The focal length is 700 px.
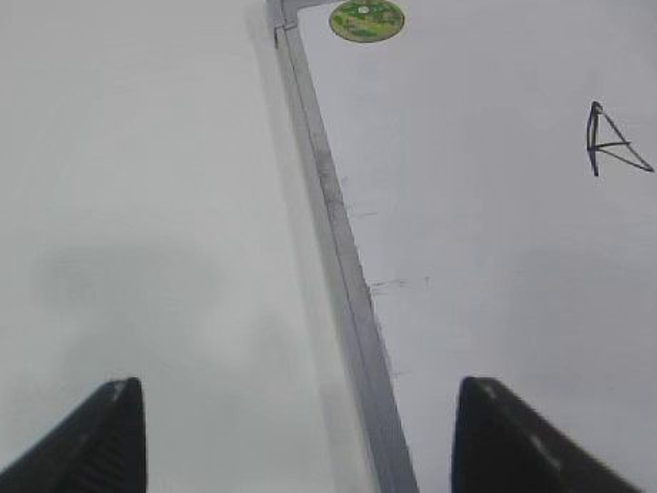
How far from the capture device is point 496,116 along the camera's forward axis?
0.448 metres

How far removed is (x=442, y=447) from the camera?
0.318 m

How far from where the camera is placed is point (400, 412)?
32.9 centimetres

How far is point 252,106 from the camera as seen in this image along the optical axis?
470 mm

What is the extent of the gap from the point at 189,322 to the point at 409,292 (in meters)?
0.116

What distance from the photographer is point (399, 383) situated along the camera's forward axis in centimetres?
33.8

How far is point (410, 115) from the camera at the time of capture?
1.480 feet

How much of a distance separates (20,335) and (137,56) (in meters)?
0.235

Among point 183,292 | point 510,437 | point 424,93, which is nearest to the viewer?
point 510,437

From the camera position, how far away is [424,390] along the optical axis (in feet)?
1.100

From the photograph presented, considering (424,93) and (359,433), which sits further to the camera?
(424,93)

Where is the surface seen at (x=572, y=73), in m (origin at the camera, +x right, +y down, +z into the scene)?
(0.158, -0.112, 0.470)

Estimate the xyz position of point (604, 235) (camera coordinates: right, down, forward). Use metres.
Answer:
(0.148, -0.006, 0.389)

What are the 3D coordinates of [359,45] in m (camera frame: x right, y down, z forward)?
(0.021, -0.141, 0.496)

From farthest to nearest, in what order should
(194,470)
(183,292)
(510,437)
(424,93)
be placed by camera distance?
(424,93) > (183,292) > (194,470) > (510,437)

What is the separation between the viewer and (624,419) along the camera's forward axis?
32.5 cm

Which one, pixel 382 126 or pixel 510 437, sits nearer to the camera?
pixel 510 437

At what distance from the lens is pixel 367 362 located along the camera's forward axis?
0.346 metres

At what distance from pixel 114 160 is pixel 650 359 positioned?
0.322 metres

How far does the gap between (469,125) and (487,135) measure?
0.045 feet

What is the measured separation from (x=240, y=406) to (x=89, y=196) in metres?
0.173

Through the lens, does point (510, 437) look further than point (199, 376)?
No

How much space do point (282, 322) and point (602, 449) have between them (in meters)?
0.158
